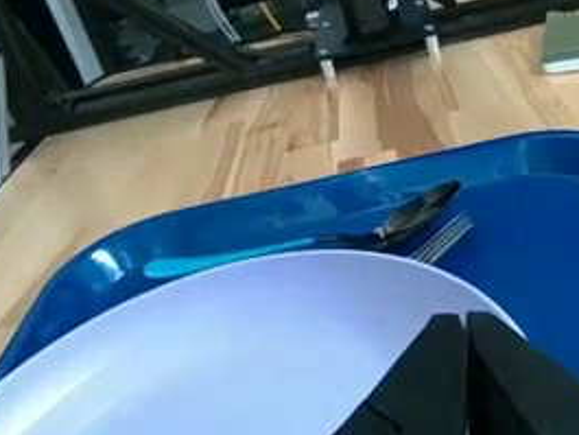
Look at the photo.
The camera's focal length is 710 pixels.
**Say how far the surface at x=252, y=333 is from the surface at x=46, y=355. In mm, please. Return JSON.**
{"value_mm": 81}

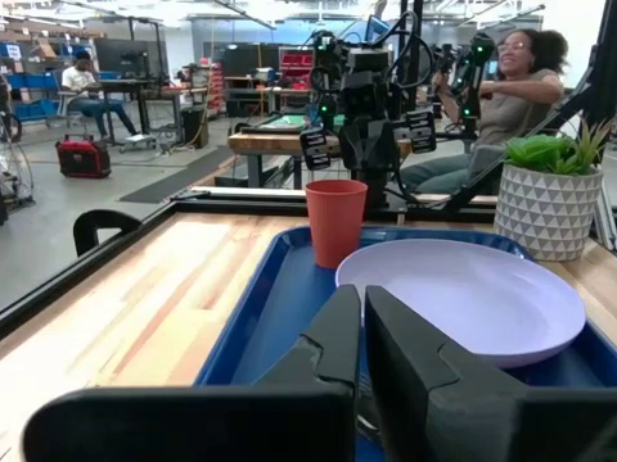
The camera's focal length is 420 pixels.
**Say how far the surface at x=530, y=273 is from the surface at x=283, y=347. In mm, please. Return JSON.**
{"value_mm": 294}

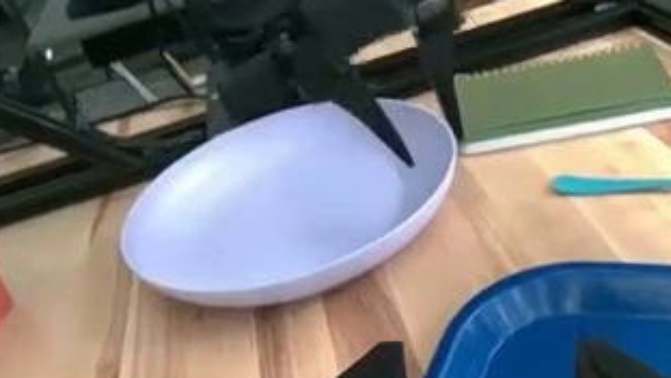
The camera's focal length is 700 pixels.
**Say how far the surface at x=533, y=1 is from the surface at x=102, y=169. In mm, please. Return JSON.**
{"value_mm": 499}

